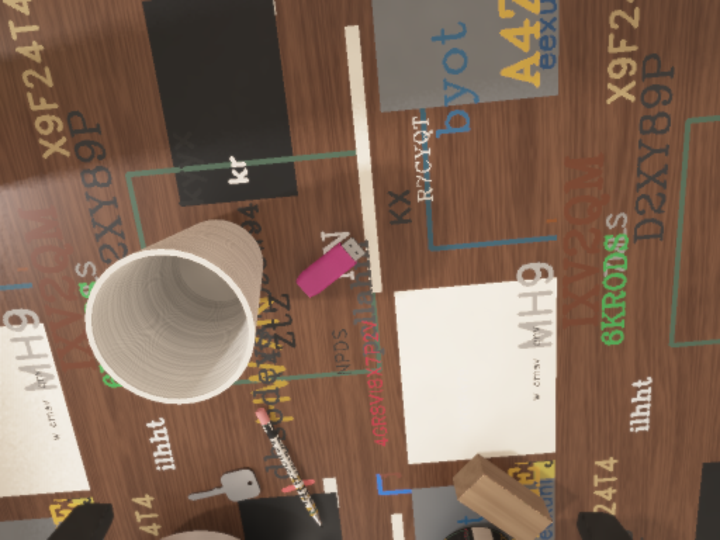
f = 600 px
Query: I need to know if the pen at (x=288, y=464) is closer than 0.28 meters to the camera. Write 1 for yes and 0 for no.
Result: 0
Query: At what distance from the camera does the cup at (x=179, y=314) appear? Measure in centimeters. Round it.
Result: The cup at (x=179, y=314) sits about 38 centimeters away.
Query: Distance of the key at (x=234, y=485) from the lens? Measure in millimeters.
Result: I'd estimate 462 millimeters.
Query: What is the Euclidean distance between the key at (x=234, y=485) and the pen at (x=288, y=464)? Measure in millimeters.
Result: It comes to 48 millimeters.
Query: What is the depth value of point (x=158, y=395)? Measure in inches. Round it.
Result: Depth: 12 inches.
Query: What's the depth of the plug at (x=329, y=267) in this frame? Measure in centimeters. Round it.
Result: 40 centimeters, roughly.
